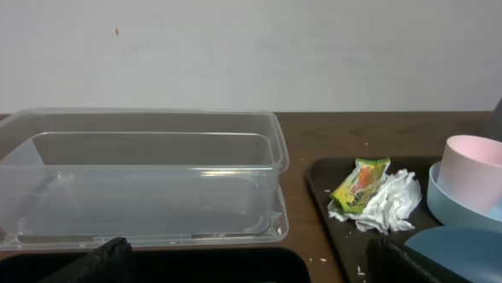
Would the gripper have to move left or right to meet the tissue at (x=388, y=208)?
Right
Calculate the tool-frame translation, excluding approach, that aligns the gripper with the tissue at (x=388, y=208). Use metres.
Right: 0.165 m, then down: 0.128 m
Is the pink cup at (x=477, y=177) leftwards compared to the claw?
No
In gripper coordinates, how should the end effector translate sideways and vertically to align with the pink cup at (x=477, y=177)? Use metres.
Right: 0.248 m, then down: 0.080 m
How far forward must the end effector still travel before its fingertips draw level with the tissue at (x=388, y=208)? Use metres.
0.190 m
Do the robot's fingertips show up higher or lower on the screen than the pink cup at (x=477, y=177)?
Lower
